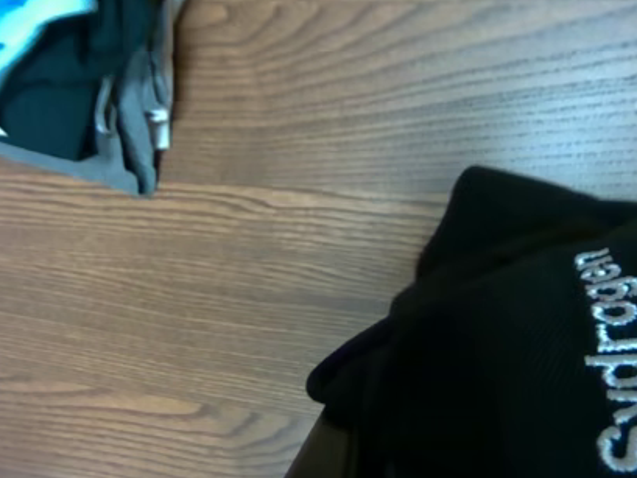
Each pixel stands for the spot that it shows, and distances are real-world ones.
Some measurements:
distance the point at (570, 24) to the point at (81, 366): 17 inches.
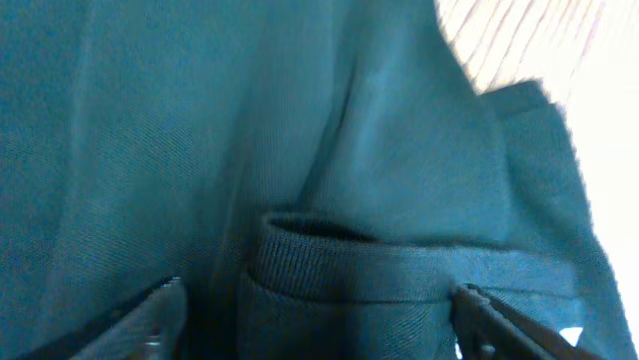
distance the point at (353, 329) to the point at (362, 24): 5 inches.
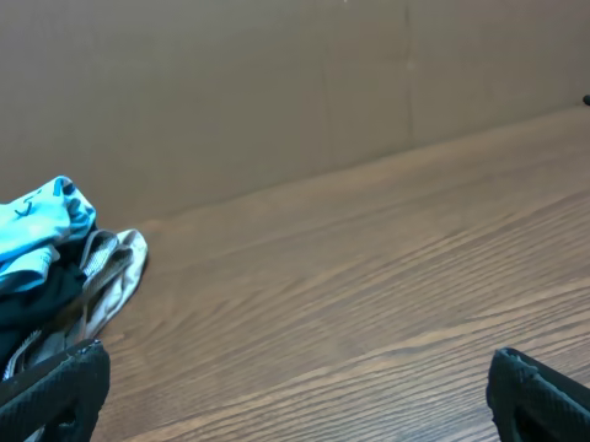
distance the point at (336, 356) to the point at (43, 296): 9 inches.
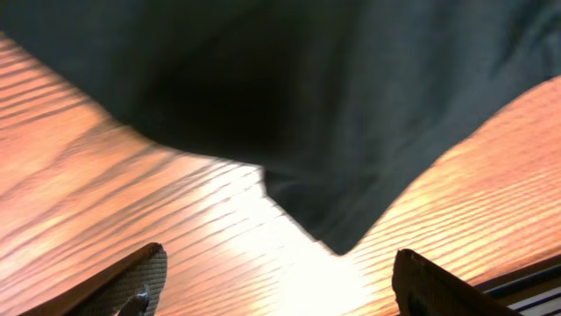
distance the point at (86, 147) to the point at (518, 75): 8 inches.
